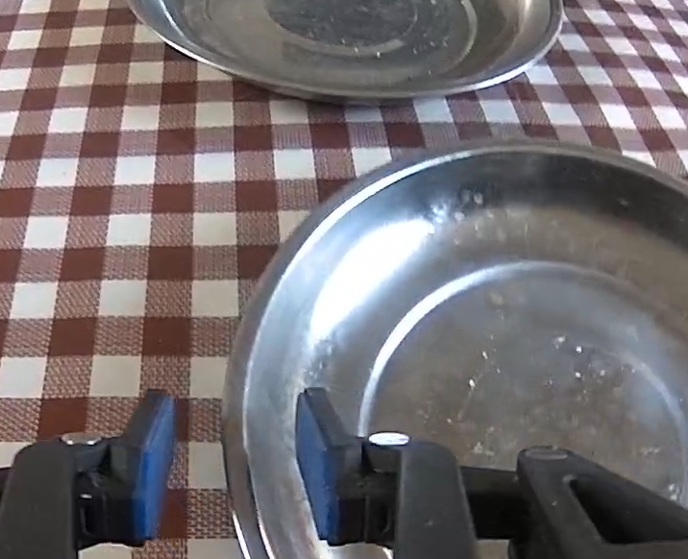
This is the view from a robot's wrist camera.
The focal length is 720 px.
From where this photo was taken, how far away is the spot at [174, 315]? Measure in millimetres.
It's about 232 millimeters away.

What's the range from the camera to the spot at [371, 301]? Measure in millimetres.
It's about 232 millimeters away.

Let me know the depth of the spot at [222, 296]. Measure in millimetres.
Approximately 239 millimeters.

